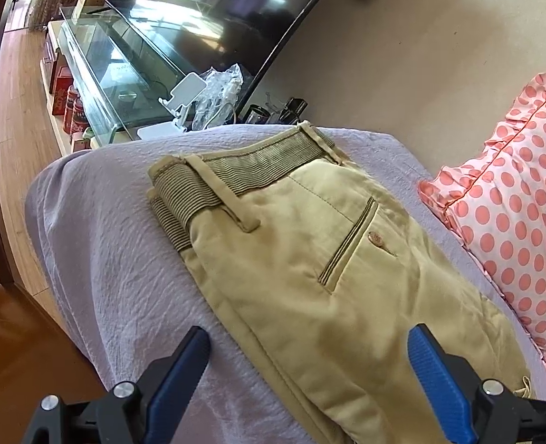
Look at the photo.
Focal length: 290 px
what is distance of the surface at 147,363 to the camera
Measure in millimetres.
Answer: 143 millimetres.
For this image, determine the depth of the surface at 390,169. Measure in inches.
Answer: Around 15.3 inches.
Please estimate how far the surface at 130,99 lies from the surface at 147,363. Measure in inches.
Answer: Straight line: 31.8 inches.
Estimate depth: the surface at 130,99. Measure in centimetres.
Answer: It's roughly 72.6 centimetres from the lens.
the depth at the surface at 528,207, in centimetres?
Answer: The depth is 34.8 centimetres.
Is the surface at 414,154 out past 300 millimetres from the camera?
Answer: yes
